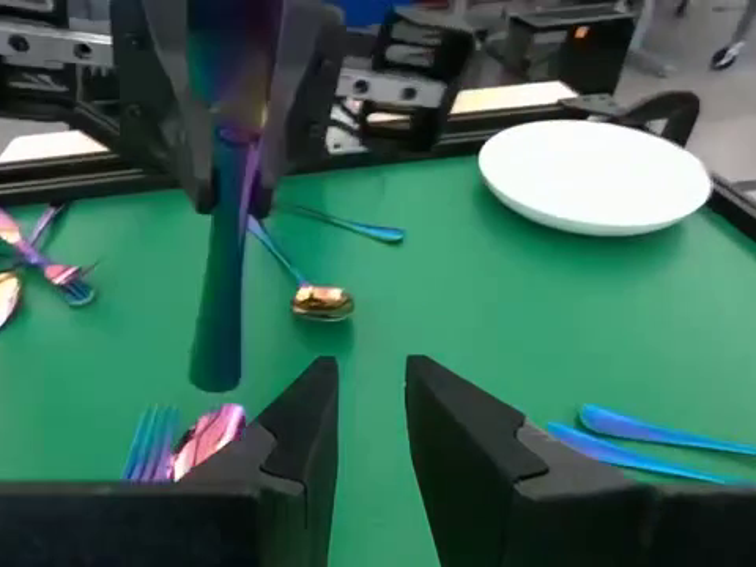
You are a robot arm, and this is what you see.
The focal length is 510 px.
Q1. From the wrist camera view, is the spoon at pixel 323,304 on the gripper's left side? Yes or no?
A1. Yes

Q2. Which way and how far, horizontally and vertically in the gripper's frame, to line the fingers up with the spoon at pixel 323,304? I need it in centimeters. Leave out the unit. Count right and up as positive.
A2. (-1.2, -8.2)

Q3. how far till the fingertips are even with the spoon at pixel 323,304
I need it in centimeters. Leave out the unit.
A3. 23.2

